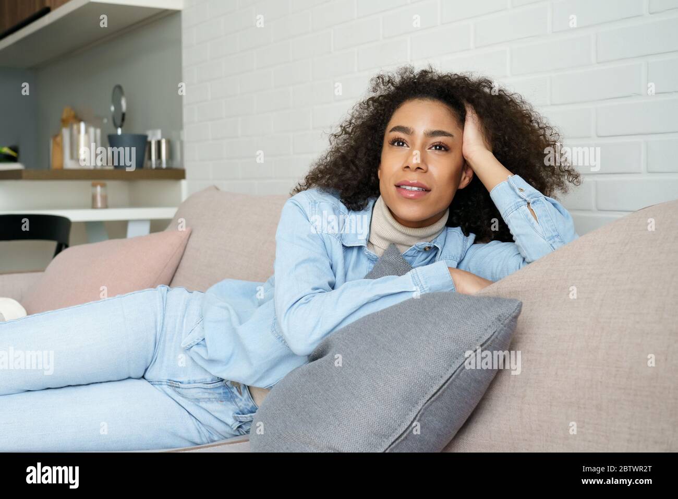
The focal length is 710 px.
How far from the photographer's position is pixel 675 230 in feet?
3.35

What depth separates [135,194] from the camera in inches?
161

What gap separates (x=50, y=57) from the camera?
5340 millimetres

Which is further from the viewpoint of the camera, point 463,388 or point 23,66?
point 23,66

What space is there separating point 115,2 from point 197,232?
71.2 inches

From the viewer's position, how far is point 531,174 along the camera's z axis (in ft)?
5.36

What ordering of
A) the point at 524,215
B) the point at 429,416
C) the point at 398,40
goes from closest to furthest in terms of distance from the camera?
the point at 429,416 < the point at 524,215 < the point at 398,40

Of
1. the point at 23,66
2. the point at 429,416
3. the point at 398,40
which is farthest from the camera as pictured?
the point at 23,66

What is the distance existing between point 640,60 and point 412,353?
114 cm

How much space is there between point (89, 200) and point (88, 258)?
61.1 inches

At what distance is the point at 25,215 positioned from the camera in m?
3.01

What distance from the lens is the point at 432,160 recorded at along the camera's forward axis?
152cm

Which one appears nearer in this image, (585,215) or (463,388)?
(463,388)

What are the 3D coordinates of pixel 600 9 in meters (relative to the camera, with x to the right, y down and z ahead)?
(0.67, -0.62, 1.81)

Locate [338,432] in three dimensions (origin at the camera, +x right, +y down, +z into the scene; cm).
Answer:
(0, 26, 100)

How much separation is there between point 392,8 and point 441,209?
4.00ft

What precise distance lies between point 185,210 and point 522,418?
1.73 metres

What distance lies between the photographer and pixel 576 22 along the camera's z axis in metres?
1.88

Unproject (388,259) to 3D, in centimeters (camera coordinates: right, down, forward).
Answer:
(10, 2, 141)

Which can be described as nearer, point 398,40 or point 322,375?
point 322,375

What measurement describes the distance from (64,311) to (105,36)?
135 inches

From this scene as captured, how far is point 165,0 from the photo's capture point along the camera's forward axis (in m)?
3.65

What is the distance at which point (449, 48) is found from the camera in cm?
226
